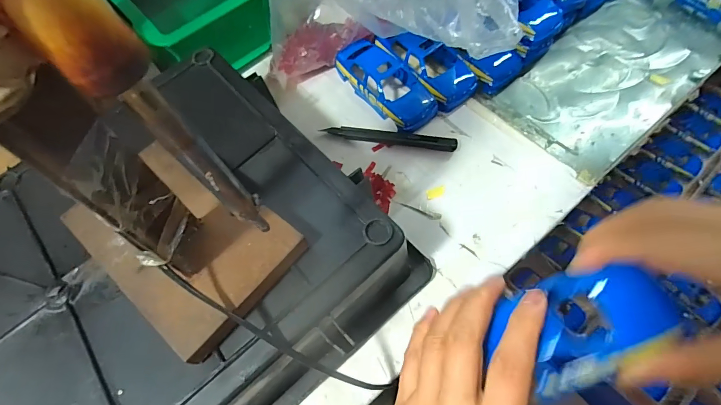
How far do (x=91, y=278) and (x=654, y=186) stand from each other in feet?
3.041

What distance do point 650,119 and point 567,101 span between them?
0.079m

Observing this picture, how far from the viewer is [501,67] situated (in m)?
0.412

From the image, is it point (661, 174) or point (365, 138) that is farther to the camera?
point (661, 174)

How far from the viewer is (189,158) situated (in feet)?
0.458

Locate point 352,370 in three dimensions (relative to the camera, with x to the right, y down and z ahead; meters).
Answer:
(-0.007, 0.136, 0.296)

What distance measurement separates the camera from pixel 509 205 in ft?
1.153

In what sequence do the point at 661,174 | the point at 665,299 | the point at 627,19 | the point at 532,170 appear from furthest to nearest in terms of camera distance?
the point at 661,174 → the point at 627,19 → the point at 532,170 → the point at 665,299

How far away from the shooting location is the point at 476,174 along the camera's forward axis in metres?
0.366

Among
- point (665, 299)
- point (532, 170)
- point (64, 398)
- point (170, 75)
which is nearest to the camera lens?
point (665, 299)

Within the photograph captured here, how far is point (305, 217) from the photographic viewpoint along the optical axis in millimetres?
267

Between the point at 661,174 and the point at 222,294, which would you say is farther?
the point at 661,174

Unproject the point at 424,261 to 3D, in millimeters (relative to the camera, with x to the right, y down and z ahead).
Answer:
(57, 53, 330)

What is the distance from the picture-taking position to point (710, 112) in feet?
2.679

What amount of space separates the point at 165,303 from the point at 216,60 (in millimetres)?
231

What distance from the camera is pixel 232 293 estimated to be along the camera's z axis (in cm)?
22.7

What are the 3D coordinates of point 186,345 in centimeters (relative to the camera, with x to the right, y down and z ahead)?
(-10.2, 8.4, 21.3)

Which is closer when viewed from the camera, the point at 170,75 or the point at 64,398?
the point at 64,398

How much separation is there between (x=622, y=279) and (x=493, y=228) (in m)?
0.151

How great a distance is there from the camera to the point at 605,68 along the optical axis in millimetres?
412

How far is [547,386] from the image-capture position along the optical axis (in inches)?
7.61

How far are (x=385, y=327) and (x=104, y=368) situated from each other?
0.201 meters

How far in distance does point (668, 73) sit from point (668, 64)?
13 mm
